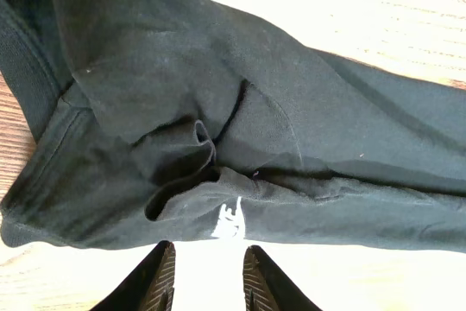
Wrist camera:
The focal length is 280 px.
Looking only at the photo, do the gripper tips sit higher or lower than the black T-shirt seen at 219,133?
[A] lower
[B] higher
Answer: [A] lower
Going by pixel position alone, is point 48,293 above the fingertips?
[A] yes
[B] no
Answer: [B] no
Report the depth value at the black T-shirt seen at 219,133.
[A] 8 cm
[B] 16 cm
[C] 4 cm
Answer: [B] 16 cm
